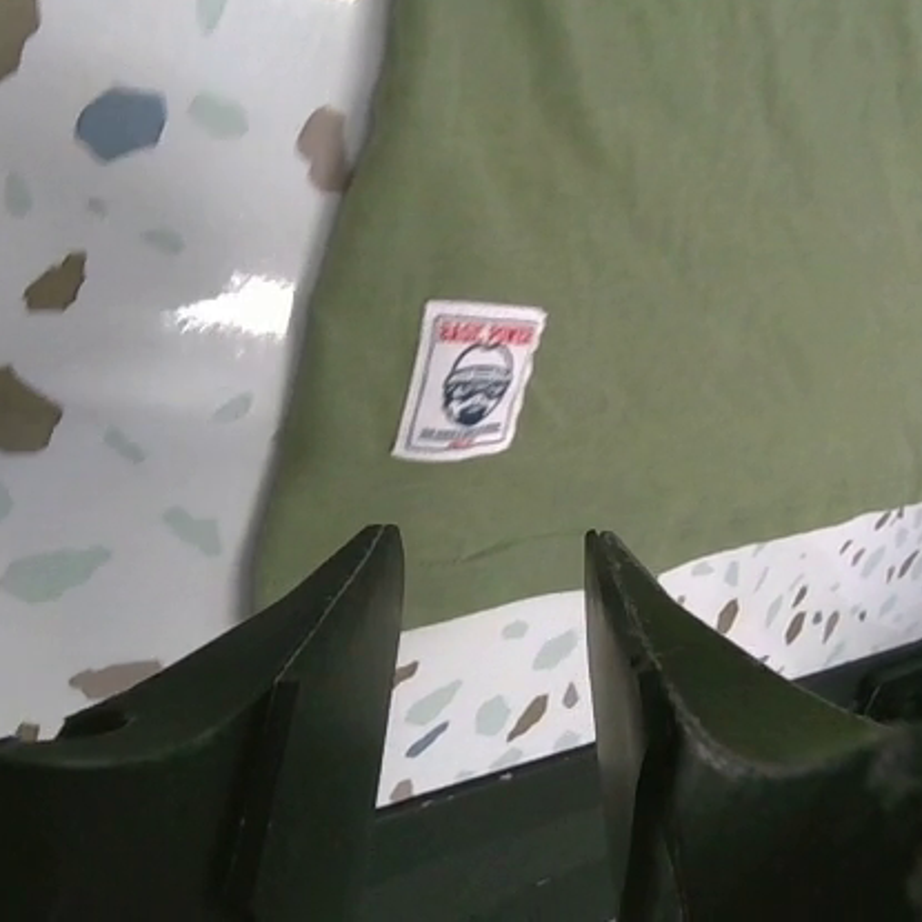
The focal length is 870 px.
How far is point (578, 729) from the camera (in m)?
0.335
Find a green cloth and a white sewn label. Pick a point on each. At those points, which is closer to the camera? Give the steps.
Green cloth: pixel (807, 154), depth ≈ 28.5 cm
White sewn label: pixel (476, 349), depth ≈ 22.6 cm
Depths: 22.6 < 28.5
Closer: white sewn label
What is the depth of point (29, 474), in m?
0.167
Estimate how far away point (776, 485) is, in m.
0.359
